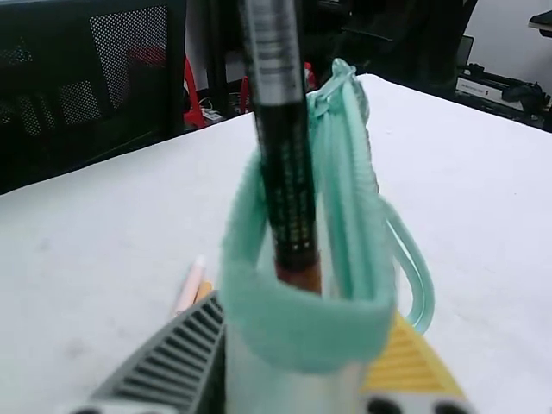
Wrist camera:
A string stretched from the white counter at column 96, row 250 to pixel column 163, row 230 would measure 0.06 m.
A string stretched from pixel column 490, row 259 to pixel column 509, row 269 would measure 0.02 m.
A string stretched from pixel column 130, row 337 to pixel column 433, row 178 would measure 0.41 m.
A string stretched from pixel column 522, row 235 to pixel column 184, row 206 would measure 0.37 m.
